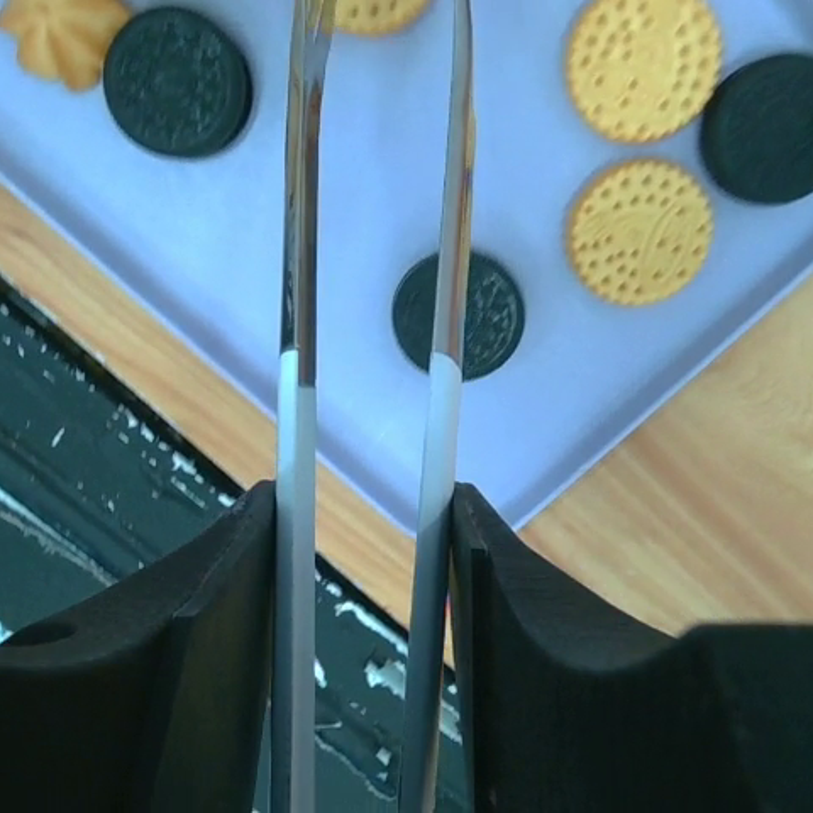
In Hebrew reading order, which of the golden cookie @ <644, 46> or the round black cookie @ <779, 109> would be read last?

The golden cookie.

To pass between the golden cookie @ <644, 46> and the round black cookie @ <779, 109> without going around either, which side of the round black cookie @ <779, 109> should the fingers skim past, left or right?

Left.

